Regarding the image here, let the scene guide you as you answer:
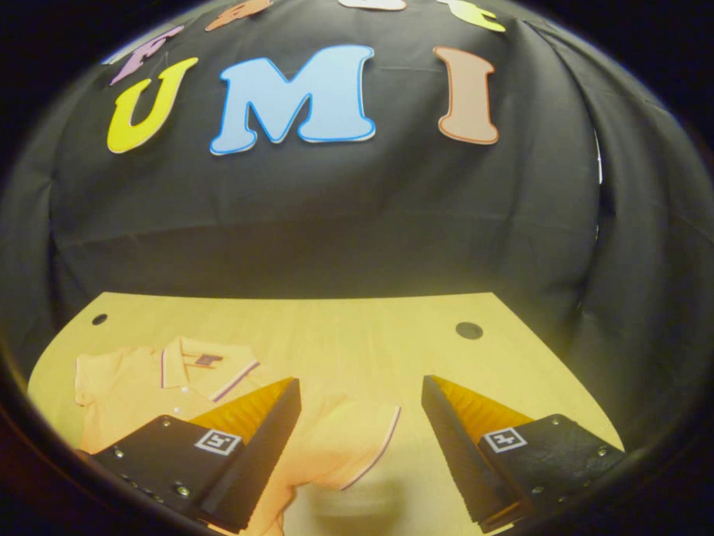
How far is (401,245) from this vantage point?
45.8cm

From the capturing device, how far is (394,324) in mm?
398

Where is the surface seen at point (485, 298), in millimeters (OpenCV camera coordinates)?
(276, 72, 473)

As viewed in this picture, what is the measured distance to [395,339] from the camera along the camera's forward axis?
36.2cm

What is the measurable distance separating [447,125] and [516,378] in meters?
0.494

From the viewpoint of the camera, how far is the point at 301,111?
362mm

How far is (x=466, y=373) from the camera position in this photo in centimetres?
28.3

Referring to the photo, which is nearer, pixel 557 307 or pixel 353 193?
pixel 353 193

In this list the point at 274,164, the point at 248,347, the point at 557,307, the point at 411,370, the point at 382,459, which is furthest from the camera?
the point at 557,307

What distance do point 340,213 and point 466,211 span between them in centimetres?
24.3

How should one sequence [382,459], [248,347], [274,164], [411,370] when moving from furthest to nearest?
[274,164] > [248,347] > [411,370] > [382,459]

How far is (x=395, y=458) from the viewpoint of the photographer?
6.78 inches

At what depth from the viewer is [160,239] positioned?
0.427m

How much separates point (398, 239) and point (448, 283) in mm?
151

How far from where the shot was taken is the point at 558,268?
1.483 feet

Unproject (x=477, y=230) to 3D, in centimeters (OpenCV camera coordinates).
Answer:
(24.0, -8.7, 44.7)

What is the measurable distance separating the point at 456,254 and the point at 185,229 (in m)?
0.568

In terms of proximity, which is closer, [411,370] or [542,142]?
[411,370]

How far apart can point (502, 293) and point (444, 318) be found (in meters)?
0.199

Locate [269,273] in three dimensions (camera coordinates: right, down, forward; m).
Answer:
(-0.174, 0.010, 0.465)

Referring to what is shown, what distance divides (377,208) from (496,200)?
246 mm

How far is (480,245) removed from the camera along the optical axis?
1.506 ft
